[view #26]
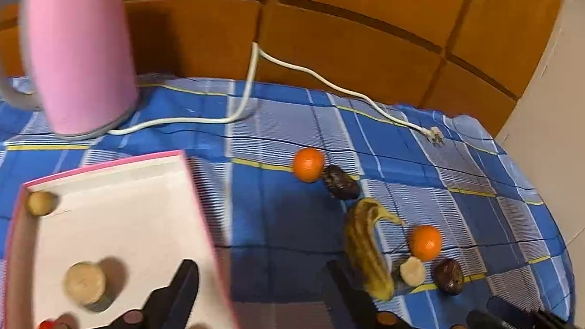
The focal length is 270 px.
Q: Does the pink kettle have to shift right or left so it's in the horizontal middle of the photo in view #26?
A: right
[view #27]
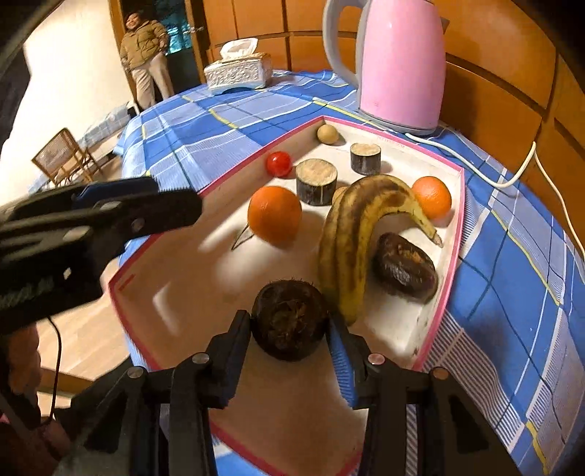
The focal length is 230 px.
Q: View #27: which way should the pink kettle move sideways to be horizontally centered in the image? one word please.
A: left
